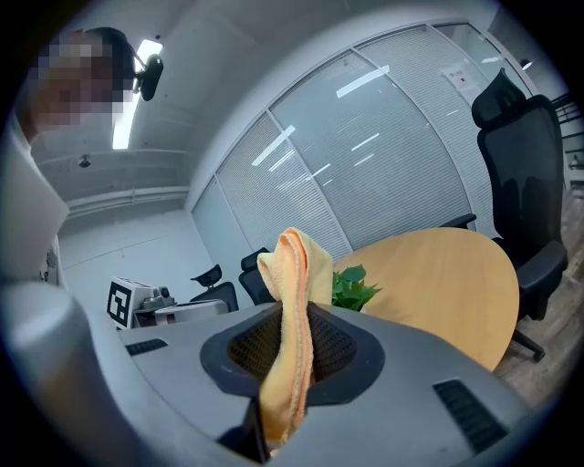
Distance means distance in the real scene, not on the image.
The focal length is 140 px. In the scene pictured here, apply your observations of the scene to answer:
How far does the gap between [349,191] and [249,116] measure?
143.6 centimetres

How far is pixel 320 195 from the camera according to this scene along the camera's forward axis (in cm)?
116.5

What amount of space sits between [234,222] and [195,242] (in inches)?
45.57

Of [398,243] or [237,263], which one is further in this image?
[237,263]

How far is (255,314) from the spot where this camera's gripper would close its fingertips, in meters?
0.033

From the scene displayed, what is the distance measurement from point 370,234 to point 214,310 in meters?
1.156

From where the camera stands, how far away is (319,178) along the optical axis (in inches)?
44.62

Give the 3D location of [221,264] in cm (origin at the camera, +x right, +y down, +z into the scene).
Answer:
(-121.2, 52.6, 212.6)

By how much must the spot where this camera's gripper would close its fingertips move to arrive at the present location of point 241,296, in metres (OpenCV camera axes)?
(-0.851, 0.986, 1.960)

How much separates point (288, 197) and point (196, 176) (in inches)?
72.39

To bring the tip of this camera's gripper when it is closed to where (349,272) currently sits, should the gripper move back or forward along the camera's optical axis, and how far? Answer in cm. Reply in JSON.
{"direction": "forward", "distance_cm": 24.5}

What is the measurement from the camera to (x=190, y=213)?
7.496 ft

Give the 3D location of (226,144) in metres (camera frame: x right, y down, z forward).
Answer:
(-0.878, -1.169, 1.522)

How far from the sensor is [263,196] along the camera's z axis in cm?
144.0

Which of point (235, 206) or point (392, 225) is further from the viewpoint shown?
point (235, 206)

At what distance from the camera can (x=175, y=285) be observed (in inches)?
68.31

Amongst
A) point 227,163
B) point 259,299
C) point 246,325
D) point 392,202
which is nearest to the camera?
point 246,325

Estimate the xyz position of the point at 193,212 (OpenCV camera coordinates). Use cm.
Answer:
(-186.0, -38.5, 223.2)

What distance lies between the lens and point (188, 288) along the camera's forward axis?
1.841 m

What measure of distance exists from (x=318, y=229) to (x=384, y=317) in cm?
97.6

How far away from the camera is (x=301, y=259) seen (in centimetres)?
10.3

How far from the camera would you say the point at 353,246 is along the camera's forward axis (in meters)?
1.131

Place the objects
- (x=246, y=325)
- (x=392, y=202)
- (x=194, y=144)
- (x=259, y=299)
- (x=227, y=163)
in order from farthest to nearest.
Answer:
(x=194, y=144) → (x=227, y=163) → (x=259, y=299) → (x=392, y=202) → (x=246, y=325)

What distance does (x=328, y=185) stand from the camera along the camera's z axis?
1.115m

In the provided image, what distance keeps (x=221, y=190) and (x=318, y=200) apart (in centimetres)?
136.5

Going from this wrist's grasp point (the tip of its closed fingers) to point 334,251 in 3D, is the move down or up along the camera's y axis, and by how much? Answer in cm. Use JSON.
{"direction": "down", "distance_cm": 10.8}

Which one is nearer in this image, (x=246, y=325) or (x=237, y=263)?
(x=246, y=325)
